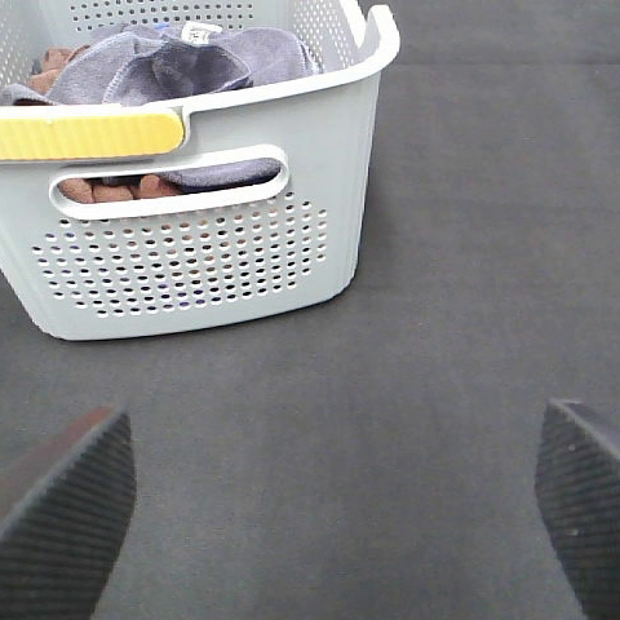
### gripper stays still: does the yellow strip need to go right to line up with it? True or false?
true

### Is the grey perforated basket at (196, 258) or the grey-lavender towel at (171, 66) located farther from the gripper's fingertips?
the grey-lavender towel

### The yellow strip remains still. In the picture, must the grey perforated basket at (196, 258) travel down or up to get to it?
up

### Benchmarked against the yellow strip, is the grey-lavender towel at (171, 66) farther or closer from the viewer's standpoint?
farther

